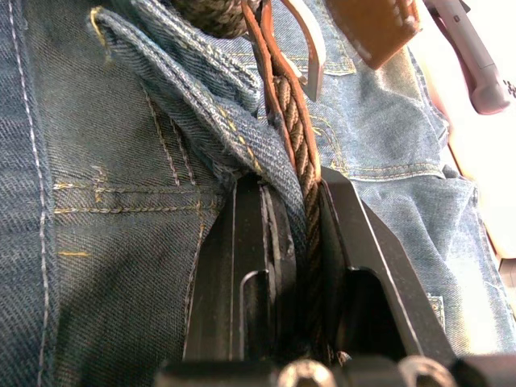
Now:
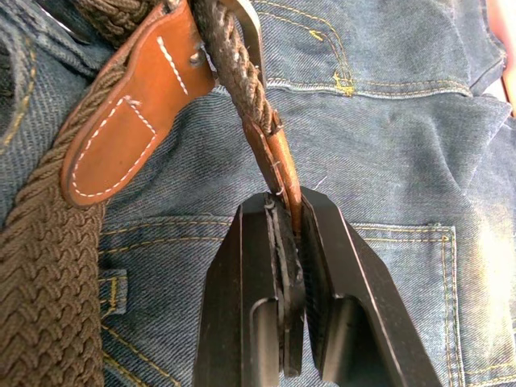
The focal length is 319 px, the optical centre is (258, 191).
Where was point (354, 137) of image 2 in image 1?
hidden
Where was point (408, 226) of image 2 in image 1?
hidden
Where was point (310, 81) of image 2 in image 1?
hidden
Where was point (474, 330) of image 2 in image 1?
out of view
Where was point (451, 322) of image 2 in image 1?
out of view
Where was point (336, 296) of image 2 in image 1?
on the gripper
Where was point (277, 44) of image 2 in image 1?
hidden
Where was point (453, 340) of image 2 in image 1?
out of view
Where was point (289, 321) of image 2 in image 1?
on the gripper
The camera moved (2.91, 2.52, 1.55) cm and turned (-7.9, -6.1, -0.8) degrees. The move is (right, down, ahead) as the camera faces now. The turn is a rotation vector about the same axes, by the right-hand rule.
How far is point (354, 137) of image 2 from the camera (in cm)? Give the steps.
Match in image 1: hidden, so can't triangulate
Estimated depth ~ 19.8 cm
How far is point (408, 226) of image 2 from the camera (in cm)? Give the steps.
Match in image 1: hidden, so can't triangulate
Estimated depth ~ 20.3 cm
